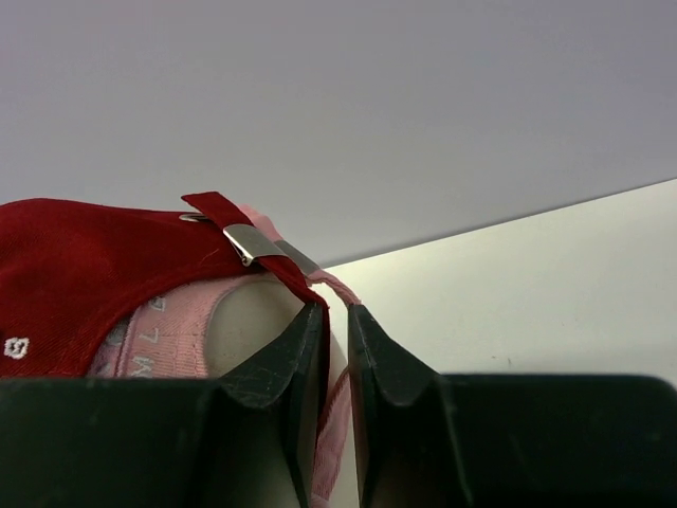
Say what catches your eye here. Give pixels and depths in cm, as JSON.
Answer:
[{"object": "pink cap", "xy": [159, 332], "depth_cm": 12.3}, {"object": "red strap", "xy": [270, 259], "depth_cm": 14.5}]

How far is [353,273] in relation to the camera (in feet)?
2.058

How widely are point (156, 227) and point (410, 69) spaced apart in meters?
0.266

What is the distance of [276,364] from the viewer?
8.8 centimetres

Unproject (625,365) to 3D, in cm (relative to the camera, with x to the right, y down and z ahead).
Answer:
(27.4, 10.7, 38.9)

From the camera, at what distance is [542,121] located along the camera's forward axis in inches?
14.94

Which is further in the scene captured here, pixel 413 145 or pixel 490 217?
pixel 490 217

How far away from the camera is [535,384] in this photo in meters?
0.034

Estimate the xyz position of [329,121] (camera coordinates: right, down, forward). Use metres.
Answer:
(-0.006, -0.126, 0.399)

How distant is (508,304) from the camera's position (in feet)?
1.562

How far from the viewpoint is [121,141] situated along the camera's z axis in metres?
0.439

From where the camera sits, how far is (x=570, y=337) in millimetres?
426

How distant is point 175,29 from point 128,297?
0.276 m

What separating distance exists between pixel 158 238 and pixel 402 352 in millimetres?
102

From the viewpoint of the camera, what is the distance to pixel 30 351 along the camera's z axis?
0.114 metres

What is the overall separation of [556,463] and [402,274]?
55.3 cm

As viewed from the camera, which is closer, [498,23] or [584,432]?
[584,432]

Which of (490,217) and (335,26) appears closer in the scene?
(335,26)
